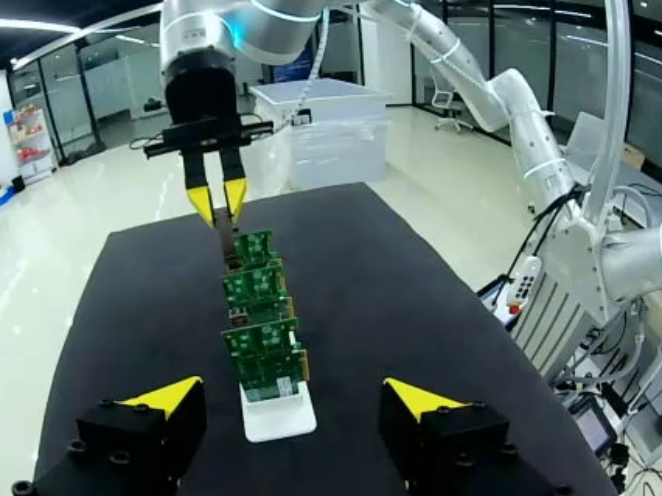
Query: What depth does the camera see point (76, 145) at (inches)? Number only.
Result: 167.0
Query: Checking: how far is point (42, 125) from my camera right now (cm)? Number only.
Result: 365.2
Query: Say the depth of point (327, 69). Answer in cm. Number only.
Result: 489.5
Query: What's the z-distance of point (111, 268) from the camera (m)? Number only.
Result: 0.587
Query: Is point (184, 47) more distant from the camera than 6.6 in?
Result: Yes.
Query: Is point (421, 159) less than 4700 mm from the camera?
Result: Yes.
